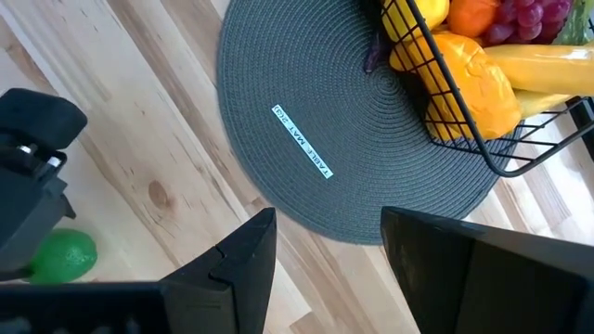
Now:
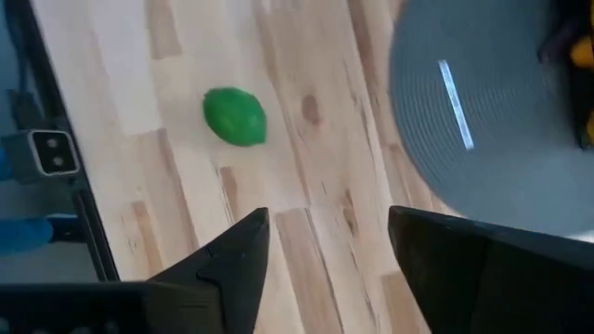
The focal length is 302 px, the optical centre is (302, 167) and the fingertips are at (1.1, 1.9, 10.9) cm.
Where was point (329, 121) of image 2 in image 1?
[182, 198]
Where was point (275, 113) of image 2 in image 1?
[123, 210]
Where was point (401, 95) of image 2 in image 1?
[245, 150]
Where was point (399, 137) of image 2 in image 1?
[258, 190]
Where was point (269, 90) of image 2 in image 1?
[109, 191]
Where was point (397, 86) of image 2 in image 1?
[238, 144]
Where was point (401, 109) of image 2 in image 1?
[249, 164]
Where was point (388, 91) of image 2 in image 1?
[231, 151]
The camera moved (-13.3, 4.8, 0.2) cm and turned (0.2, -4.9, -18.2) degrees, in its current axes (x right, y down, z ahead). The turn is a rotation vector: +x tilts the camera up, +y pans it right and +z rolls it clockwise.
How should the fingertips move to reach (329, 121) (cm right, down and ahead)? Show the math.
Same point in image 1: (182, 198)
Lens distortion: small
Without the rotation = (182, 198) rotated by (-0.2, 4.9, 18.2) degrees = (207, 164)
Shift in x = 207 - 329 = -122 px
Pixels from centre = 207 - 302 = -95 px
Depth = (focal length * move right - pixels from centre * move ahead) / shift = (302 * (-13.3) - (-95) * 0.2) / (-122) = (-4016.6 - (-19)) / (-122) = -3997.6 / (-122) = 32.8 cm
Right of the camera = (x - centre x) * depth / focal length = (329 - 302) * 32.8 / 302 = 2.9 cm
Down from the camera = (y - centre y) * depth / focal length = (121 - 167) * 32.8 / 302 = -5.0 cm
Offset = (right, down, depth) - fingertips = (2.9, -5.0, 32.8) - (1.1, 1.9, 10.9) = (1.8, -6.9, 21.9) cm
Between the fingers? no
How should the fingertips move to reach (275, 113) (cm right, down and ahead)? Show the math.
Same point in image 1: (123, 210)
Lens distortion: small
Without the rotation = (123, 210) rotated by (-0.2, 4.9, 18.2) degrees = (152, 158)
Shift in x = 152 - 275 = -123 px
Pixels from centre = 152 - 302 = -150 px
Depth = (focal length * move right - pixels from centre * move ahead) / shift = (302 * (-13.3) - (-150) * 0.2) / (-123) = (-4016.6 - (-30)) / (-123) = -3986.6 / (-123) = 32.4 cm
Right of the camera = (x - centre x) * depth / focal length = (275 - 302) * 32.4 / 302 = -2.9 cm
Down from the camera = (y - centre y) * depth / focal length = (113 - 167) * 32.4 / 302 = -5.8 cm
Offset = (right, down, depth) - fingertips = (-2.9, -5.8, 32.4) - (1.1, 1.9, 10.9) = (-4.0, -7.7, 21.5) cm
Between the fingers? no
